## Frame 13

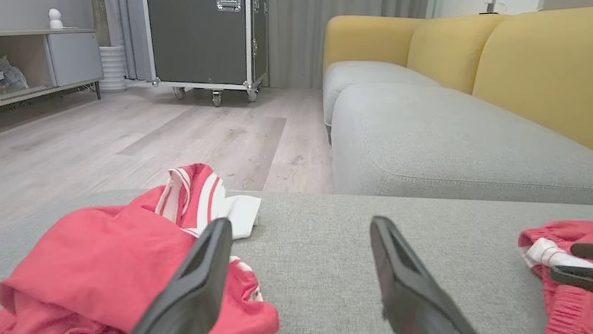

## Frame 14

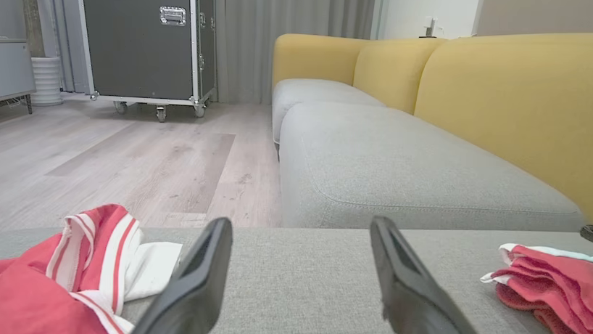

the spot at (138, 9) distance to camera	2.27 m
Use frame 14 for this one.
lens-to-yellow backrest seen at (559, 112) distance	0.82 m
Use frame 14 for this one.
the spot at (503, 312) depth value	0.28 m
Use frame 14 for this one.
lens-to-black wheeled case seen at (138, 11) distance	2.27 m
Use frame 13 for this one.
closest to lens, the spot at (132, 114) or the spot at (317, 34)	The spot at (132, 114)
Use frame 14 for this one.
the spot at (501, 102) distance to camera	1.03 m
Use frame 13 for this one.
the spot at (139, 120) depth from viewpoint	2.18 m
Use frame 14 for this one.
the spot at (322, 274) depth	0.32 m
